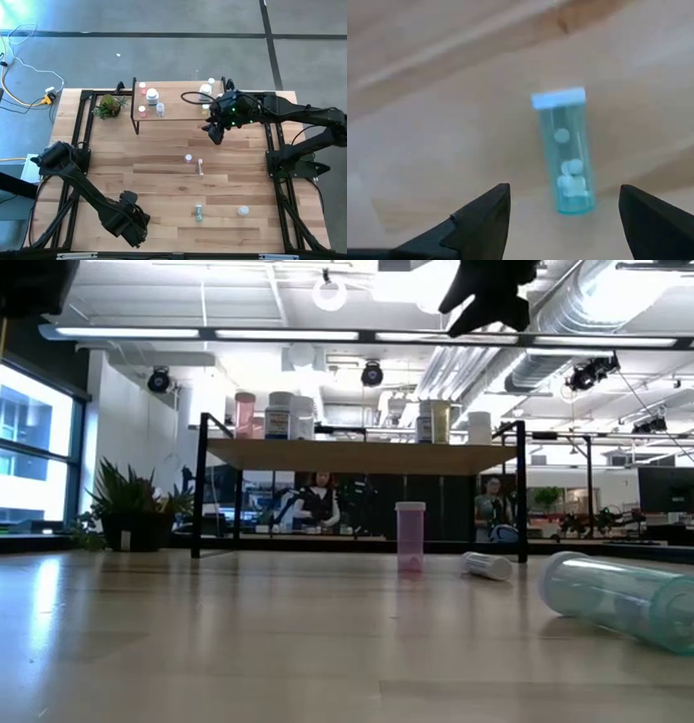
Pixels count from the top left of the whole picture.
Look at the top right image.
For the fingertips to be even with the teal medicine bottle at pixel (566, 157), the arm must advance 41 millimeters.
